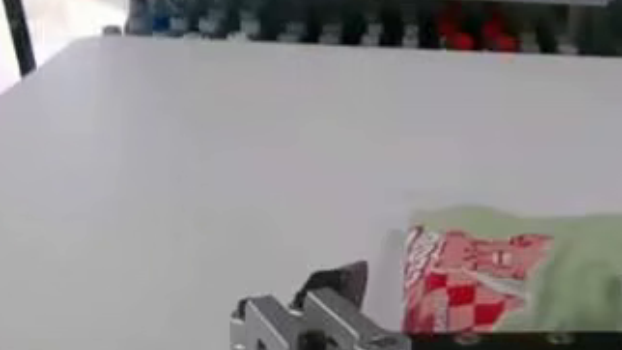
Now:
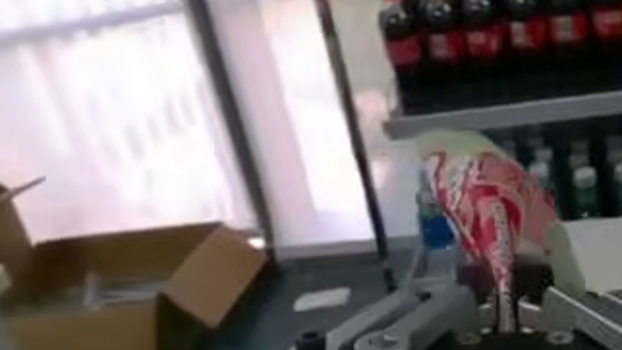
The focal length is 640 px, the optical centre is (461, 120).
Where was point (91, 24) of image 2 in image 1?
out of view
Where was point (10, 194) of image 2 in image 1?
out of view
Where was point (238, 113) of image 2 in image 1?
out of view
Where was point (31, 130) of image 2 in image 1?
out of view
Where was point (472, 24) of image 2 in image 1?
out of view
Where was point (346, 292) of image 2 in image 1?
hidden
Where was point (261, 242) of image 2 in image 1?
out of view
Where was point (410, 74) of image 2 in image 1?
out of view
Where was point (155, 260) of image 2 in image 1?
out of view
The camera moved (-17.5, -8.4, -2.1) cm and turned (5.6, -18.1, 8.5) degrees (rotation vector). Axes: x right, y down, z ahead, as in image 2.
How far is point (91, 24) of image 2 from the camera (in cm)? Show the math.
Same point in image 1: out of view, so can't triangulate
Estimated depth ≈ 194.7 cm
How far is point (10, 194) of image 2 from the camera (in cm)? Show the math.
Same point in image 1: out of view, so can't triangulate
Estimated depth ≈ 196.2 cm
